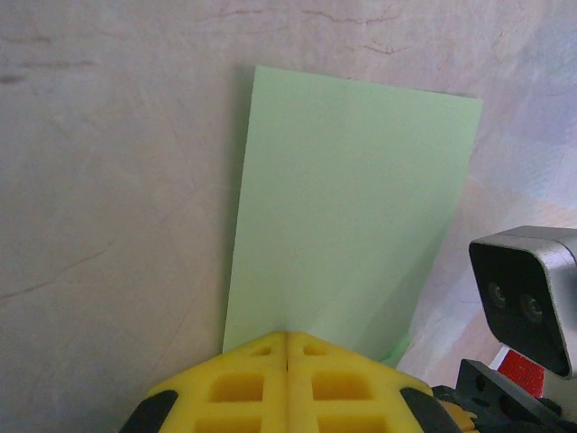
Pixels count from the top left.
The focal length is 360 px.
Q: What's the lateral misalignment of the pale-green paper sheet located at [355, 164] relative to the jaws?
A: 17 mm to the right
Q: Project the fingertip-to-pale-green paper sheet vector onto the approach axis: how long is it?
[A] 33 mm
[B] 70 mm
[C] 16 mm
A: [C]
Q: Vertical offset of the pale-green paper sheet w.r.t. gripper axis, end-effector frame.
[A] 46 mm up
[B] 46 mm down
A: [A]
